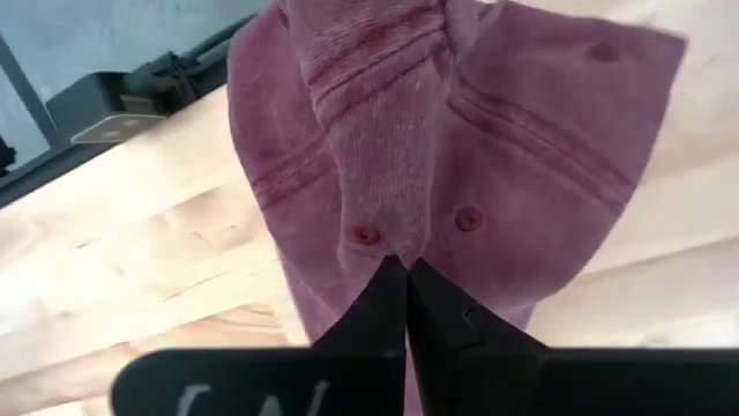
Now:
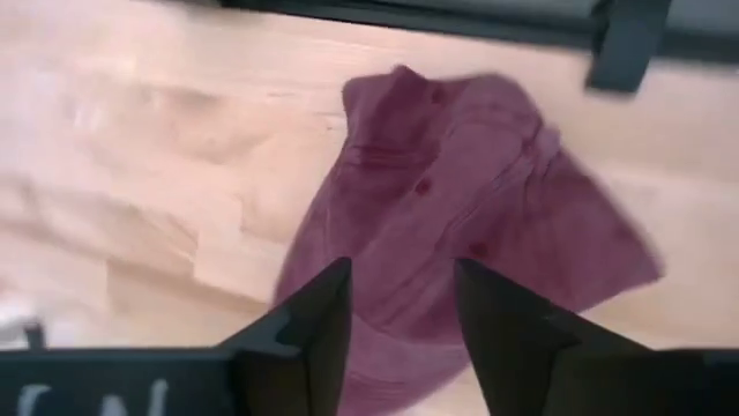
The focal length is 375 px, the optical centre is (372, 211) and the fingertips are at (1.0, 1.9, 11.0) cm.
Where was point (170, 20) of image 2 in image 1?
[142, 149]
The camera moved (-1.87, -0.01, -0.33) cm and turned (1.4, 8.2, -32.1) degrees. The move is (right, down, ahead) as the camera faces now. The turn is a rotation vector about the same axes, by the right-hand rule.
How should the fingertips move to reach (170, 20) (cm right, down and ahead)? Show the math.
Match in image 1: (142, 149)
Lens distortion: small
With the camera's turn undone = (142, 149) rotated by (-1.4, -8.2, 32.1) degrees = (141, 15)
Parallax in x = 141 - 170 = -29 px
Pixels from centre = 141 - 372 = -231 px
Depth = (focal length * move right - pixels from centre * move ahead) / parallax = (375 * (-1.87) - (-231) * (-0.33)) / (-29) = (-701.25 - 76.23) / (-29) = -777.48 / (-29) = 26.8 cm
Right of the camera ~ -14.6 cm
Down from the camera ~ -13.8 cm
Offset = (right, down, depth) - fingertips = (-14.6, -13.8, 26.8) - (1.0, 1.9, 11.0) = (-15.6, -15.7, 15.8) cm
If I closed now, would that point be between the fingertips? no
